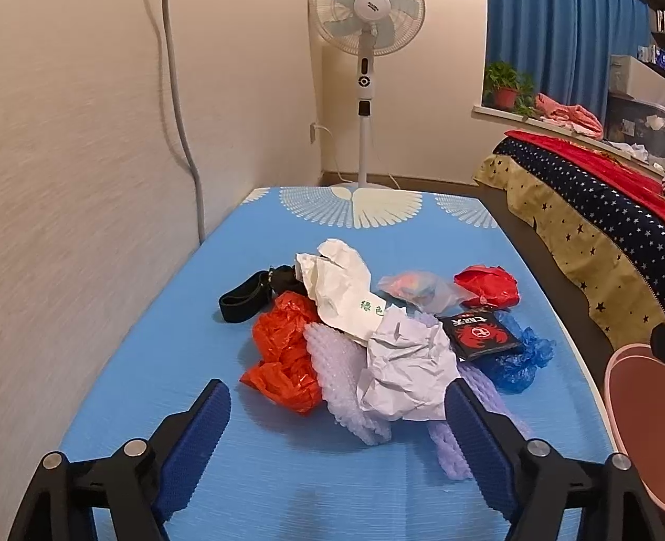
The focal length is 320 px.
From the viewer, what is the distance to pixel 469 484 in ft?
0.552

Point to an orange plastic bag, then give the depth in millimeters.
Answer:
(286, 359), 239 millimeters

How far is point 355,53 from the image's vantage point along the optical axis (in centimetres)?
108.8

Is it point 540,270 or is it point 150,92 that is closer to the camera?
point 150,92

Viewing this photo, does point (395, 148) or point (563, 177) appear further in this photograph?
point (395, 148)

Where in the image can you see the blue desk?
(286,506)

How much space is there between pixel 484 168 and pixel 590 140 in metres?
0.917

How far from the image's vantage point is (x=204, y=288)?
347 millimetres

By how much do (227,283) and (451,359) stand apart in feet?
0.833

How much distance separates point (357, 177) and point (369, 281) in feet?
3.797

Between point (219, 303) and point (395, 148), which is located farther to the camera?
point (395, 148)

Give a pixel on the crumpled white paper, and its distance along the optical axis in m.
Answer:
(407, 369), 0.199 m

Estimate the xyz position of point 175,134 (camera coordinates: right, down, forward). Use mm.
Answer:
(-190, -168, 334)

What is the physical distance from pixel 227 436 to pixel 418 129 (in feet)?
5.108

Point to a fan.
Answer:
[368,7]

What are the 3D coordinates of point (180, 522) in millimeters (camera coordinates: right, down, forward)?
(-100, 158, 143)

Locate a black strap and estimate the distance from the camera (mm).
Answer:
(250, 298), 311 mm

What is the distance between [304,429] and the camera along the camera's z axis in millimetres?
213

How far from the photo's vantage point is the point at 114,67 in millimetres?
203

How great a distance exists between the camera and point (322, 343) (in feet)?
0.738

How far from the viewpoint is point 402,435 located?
207 millimetres

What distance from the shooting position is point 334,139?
150.0 centimetres
